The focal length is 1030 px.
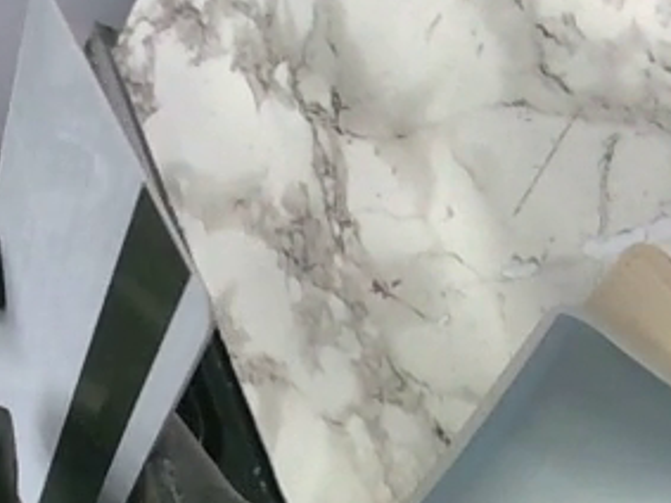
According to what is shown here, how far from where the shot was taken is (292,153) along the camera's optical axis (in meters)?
0.407

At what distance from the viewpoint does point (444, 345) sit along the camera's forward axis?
301mm

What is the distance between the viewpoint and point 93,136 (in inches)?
4.64

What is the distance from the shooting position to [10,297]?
5.92 inches

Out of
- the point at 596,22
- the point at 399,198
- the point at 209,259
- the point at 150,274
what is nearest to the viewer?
the point at 150,274

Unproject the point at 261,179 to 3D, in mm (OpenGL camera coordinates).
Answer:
(-31, 29, -422)

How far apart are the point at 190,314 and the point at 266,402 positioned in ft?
0.883

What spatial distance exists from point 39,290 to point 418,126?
0.710 ft

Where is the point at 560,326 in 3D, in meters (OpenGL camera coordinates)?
(0.042, -0.015, -0.212)

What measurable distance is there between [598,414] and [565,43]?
11.5cm

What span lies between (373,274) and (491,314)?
0.196 feet

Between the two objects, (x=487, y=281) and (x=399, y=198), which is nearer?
(x=487, y=281)

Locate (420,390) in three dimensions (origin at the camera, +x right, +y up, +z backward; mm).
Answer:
(23, -40, -304)

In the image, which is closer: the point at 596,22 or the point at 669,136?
the point at 669,136

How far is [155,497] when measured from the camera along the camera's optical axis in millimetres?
105

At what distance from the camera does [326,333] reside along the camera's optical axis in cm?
35.3

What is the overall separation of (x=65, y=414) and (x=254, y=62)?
1.107 feet

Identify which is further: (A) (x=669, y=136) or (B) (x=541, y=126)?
(B) (x=541, y=126)

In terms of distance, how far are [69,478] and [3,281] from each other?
1.29 inches

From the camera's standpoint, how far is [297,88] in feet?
1.370

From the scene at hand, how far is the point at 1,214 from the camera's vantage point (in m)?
0.148

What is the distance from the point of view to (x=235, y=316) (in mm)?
407

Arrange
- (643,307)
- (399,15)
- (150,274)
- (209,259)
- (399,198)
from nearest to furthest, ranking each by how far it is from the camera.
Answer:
1. (150,274)
2. (643,307)
3. (399,198)
4. (399,15)
5. (209,259)
